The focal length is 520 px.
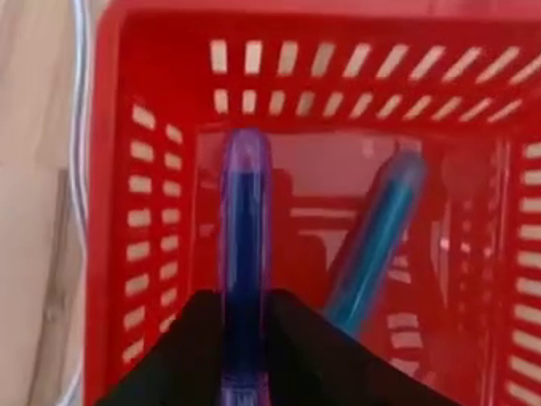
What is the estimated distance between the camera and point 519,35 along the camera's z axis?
101 millimetres

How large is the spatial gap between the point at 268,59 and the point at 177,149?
0.037 meters

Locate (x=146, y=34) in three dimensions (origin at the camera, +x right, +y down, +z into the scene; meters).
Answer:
(-0.023, -0.031, 0.095)

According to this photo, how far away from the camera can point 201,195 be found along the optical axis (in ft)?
0.478

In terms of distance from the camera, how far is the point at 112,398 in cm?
6.0

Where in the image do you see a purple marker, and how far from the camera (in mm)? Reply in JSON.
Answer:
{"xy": [241, 256], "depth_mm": 95}

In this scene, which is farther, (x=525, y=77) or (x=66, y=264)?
(x=66, y=264)

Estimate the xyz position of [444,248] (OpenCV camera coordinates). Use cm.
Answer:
(4.8, 1.3, 15.1)

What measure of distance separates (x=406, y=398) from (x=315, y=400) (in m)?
0.013

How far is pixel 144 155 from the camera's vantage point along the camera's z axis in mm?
111

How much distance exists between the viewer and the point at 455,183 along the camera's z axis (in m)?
0.150

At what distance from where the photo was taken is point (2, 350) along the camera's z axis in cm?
14.4

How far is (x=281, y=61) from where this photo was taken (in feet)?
0.373

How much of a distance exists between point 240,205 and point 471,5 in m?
0.052

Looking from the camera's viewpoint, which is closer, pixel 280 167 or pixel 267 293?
pixel 267 293

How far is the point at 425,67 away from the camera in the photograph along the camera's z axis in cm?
11.4

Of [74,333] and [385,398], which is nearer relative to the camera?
[385,398]

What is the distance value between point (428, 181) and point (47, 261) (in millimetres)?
111

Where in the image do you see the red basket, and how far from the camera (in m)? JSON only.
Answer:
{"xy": [147, 176], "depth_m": 0.112}
